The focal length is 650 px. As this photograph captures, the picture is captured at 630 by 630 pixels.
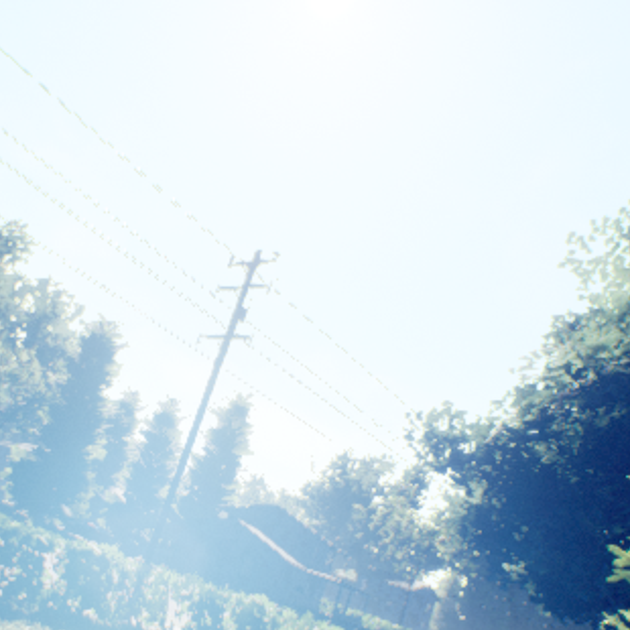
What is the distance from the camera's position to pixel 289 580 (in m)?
60.1

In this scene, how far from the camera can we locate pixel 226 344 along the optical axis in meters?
20.0

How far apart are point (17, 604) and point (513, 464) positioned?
77.8 feet

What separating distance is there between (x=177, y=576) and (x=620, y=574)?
33.1 feet

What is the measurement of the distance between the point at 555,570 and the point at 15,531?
81.3 feet

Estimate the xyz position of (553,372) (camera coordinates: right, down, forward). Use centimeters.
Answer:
(958, 275, 2961)

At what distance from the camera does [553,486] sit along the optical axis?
28.7 m

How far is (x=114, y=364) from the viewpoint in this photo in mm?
44905

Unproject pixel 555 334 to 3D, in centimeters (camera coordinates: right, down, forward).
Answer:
(1223, 149, 3799)

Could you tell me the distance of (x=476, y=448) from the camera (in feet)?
105

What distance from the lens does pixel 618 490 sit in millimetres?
28290

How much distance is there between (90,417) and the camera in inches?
1687

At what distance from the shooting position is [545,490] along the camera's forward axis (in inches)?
1159

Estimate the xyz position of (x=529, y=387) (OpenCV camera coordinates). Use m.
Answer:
(8.60, 3.31, 29.27)

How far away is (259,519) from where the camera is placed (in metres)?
68.2
